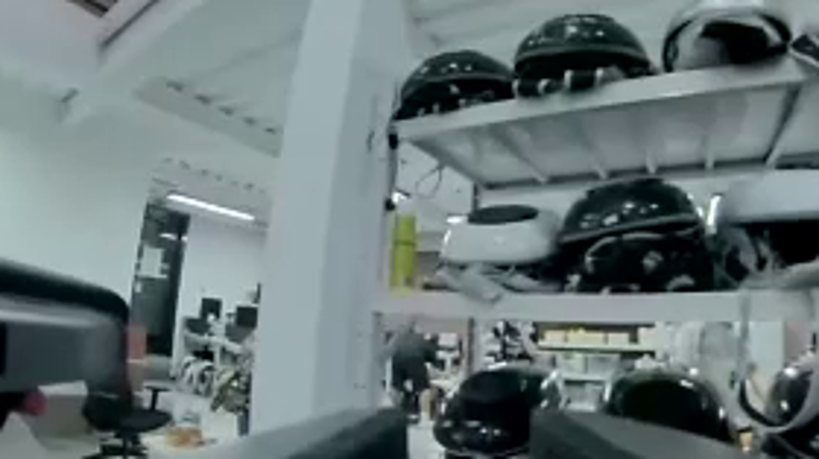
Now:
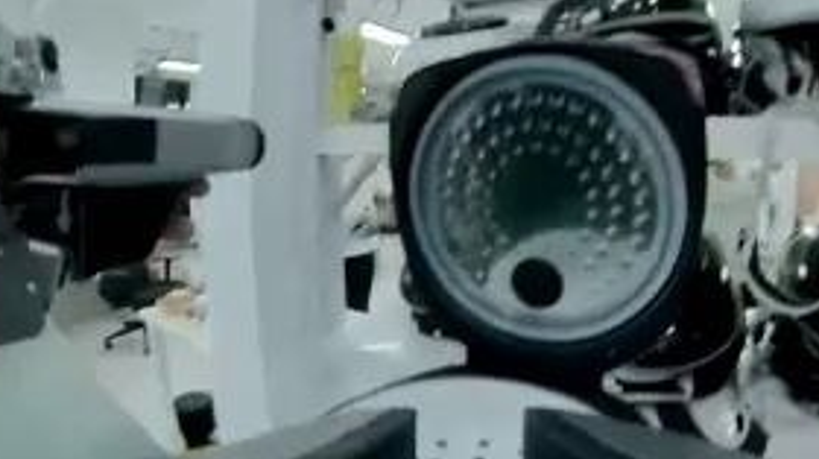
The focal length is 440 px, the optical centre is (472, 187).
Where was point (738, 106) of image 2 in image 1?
[720, 281]
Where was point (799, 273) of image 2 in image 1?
[782, 405]
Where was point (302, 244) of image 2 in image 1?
[356, 387]
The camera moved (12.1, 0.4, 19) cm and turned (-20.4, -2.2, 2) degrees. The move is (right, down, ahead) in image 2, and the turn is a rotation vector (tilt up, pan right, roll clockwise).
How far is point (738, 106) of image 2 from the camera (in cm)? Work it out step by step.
Same point in image 1: (720, 281)
Lens distortion: too large to triangulate
Estimated depth ≈ 57.0 cm
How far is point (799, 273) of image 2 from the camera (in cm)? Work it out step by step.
Same point in image 1: (782, 405)
Lens distortion: too large to triangulate
Estimated depth ≈ 67.8 cm
